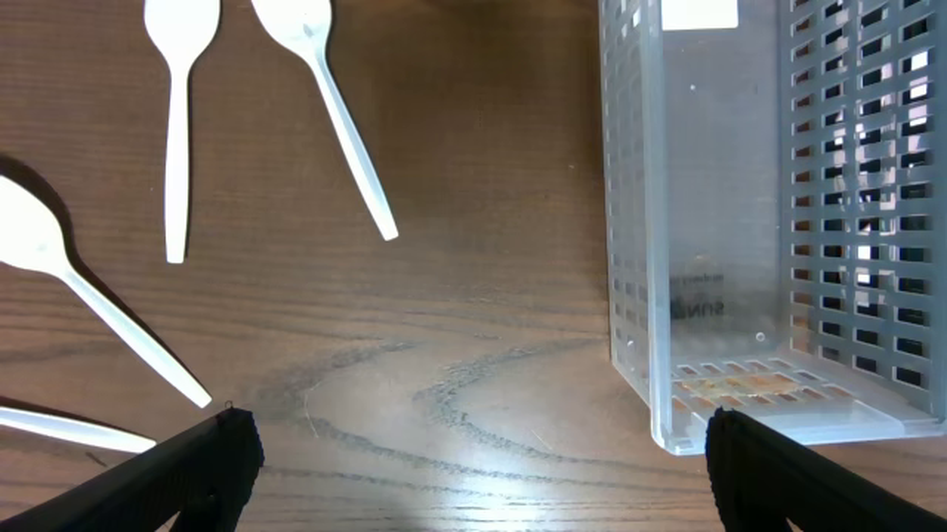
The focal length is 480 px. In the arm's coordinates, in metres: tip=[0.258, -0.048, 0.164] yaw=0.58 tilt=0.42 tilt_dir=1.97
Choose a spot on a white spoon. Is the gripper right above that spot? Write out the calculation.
White spoon: pixel (31, 234)
Going straight down, the gripper lands at: (450, 313)
Offset right in the picture ~ -0.221 m
Offset up in the picture ~ 0.042 m
Picture right, in the arm's axes = (cos(yaw), sin(yaw)) = (cos(0.58), sin(0.58)) = (0.836, 0.548)
Picture up, in the arm's axes = (-sin(yaw), cos(yaw)) = (-0.548, 0.836)
Move = offset right * picture right + offset up * picture up = -0.221 * (0.836, 0.548) + 0.042 * (-0.548, 0.836) = (-0.208, -0.086) m
Target = tip + move = (0.258, -0.048) + (-0.208, -0.086) = (0.050, -0.134) m
Length of the move = sqrt((-0.208)**2 + (-0.086)**2) = 0.225 m
Lined up (within 0.02 m)? 0.225 >= 0.02, so no
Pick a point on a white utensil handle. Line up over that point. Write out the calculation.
White utensil handle: pixel (139, 340)
Going straight down, the gripper lands at: (450, 313)
Offset right in the picture ~ -0.172 m
Offset up in the picture ~ -0.016 m
Picture right, in the arm's axes = (cos(yaw), sin(yaw)) = (cos(0.58), sin(0.58)) = (0.836, 0.548)
Picture up, in the arm's axes = (-sin(yaw), cos(yaw)) = (-0.548, 0.836)
Move = offset right * picture right + offset up * picture up = -0.172 * (0.836, 0.548) + (-0.016) * (-0.548, 0.836) = (-0.135, -0.108) m
Target = tip + move = (0.258, -0.048) + (-0.135, -0.108) = (0.123, -0.156) m
Length of the move = sqrt((-0.135)**2 + (-0.108)**2) = 0.173 m
Lined up already (within 0.02 m)? 0.173 >= 0.02, so no
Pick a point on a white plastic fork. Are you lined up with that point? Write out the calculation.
White plastic fork: pixel (175, 28)
Going straight down, the gripper lands at: (450, 313)
Offset right in the picture ~ -0.147 m
Offset up in the picture ~ 0.153 m
Picture right, in the arm's axes = (cos(yaw), sin(yaw)) = (cos(0.58), sin(0.58)) = (0.836, 0.548)
Picture up, in the arm's axes = (-sin(yaw), cos(yaw)) = (-0.548, 0.836)
Move = offset right * picture right + offset up * picture up = -0.147 * (0.836, 0.548) + 0.153 * (-0.548, 0.836) = (-0.207, 0.047) m
Target = tip + move = (0.258, -0.048) + (-0.207, 0.047) = (0.051, -0.001) m
Length of the move = sqrt((-0.207)**2 + 0.047**2) = 0.212 m
Lined up (within 0.02 m)? 0.212 >= 0.02, so no
